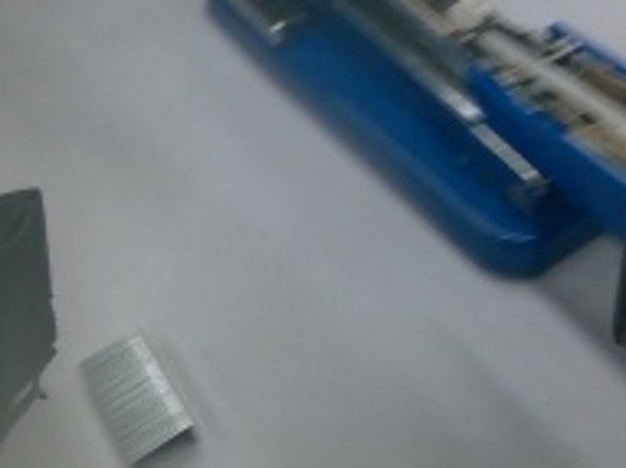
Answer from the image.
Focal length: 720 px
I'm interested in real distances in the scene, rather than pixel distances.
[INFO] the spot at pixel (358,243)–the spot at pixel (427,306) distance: 2.1 cm
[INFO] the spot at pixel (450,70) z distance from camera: 15.3 cm
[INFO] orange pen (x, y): No orange pen visible
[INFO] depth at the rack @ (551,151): No rack visible
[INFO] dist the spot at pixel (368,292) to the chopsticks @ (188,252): No chopsticks in view
